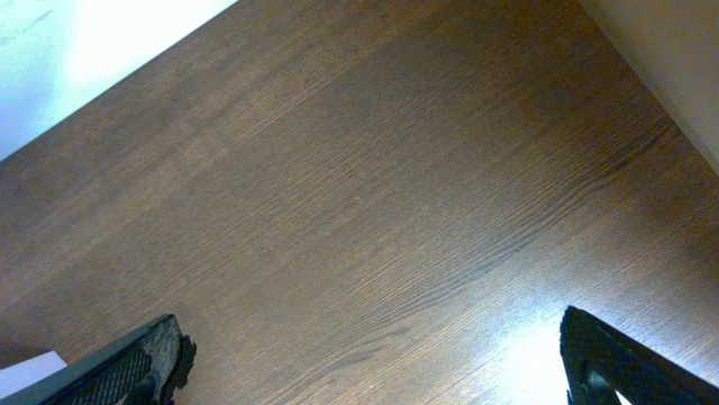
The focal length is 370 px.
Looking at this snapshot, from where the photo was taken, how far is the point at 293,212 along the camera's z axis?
40.6 centimetres

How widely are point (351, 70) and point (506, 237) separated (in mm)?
255

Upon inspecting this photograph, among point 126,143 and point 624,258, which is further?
point 126,143

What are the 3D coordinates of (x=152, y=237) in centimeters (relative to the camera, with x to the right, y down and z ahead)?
(-23.0, 4.1, 40.9)

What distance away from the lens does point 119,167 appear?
0.418 m

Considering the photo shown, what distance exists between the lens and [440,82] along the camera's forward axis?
41.2cm

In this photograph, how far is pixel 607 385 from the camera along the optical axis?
74mm

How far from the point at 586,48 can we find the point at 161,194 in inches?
20.10

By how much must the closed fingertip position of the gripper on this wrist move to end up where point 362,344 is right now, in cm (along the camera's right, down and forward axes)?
(0.7, 11.9, 29.5)

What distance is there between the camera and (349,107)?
41.4 centimetres

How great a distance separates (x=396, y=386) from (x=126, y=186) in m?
0.374

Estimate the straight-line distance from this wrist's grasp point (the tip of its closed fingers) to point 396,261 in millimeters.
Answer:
306

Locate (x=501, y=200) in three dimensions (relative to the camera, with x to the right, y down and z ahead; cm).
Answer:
(15.9, 0.0, 39.8)

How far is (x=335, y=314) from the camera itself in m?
0.394

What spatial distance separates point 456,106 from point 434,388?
0.307 metres

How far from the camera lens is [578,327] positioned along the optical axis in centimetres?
8.1

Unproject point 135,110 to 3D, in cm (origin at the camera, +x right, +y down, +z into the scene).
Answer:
(-25.8, -10.6, 42.3)

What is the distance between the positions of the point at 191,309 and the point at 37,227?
0.206m

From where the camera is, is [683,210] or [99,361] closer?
[99,361]

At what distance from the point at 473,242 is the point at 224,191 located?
282 millimetres

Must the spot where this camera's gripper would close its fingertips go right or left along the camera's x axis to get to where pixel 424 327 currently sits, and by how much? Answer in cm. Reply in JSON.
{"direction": "right", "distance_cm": 7.3}

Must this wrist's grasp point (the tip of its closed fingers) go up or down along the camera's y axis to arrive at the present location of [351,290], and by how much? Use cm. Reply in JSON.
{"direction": "down", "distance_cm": 6.2}

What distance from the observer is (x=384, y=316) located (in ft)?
1.285

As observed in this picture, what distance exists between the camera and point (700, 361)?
37.4 centimetres
